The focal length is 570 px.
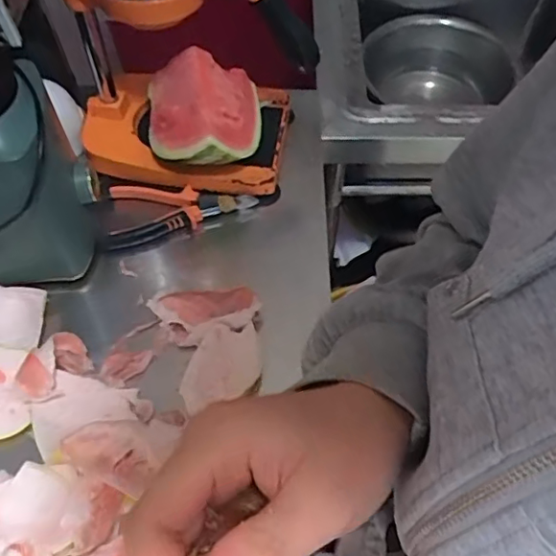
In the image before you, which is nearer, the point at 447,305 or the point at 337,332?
the point at 447,305

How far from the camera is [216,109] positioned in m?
0.626

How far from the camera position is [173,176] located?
0.690m

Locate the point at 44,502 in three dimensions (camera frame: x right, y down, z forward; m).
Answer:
(-0.200, 0.192, 0.488)

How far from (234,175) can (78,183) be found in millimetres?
178

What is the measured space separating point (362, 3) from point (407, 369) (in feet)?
3.044

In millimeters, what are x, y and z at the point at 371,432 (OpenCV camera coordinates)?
(36, 60, 220)

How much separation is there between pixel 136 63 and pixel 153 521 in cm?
63.2

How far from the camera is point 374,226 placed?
136.4 cm

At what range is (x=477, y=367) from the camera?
8.34 inches

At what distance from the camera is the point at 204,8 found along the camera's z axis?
0.591 m

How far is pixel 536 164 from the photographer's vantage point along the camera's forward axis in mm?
255

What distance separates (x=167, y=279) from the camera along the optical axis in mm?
701

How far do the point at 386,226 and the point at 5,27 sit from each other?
0.975 meters

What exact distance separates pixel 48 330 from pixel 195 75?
1.036 feet

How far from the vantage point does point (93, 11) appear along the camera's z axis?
611 mm

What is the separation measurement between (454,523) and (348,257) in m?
1.231

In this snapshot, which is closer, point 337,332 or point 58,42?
point 337,332

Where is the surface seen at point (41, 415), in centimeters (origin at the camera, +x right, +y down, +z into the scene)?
(-21.7, 12.7, 52.5)

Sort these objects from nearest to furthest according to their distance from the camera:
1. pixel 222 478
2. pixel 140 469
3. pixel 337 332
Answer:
pixel 222 478, pixel 337 332, pixel 140 469

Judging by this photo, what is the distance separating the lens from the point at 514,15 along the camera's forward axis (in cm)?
103.7

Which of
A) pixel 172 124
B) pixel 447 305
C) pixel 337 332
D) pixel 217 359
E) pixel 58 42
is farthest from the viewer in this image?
pixel 58 42

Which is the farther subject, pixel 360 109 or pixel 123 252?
pixel 360 109
